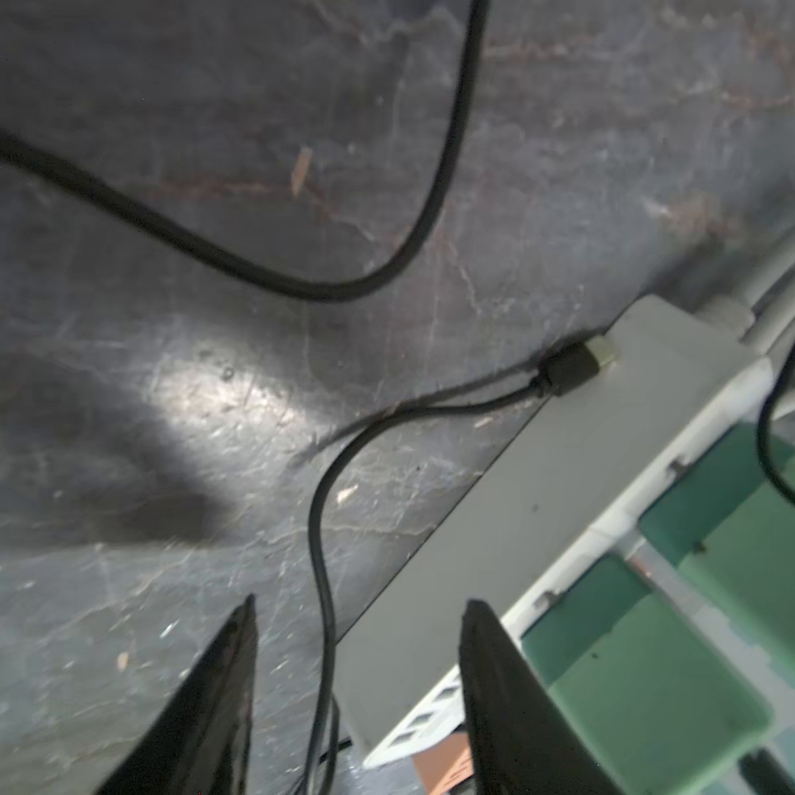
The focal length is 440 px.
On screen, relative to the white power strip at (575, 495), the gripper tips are lower.
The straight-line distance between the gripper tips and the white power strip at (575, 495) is 6.7 cm.
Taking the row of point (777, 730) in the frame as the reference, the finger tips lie above it.
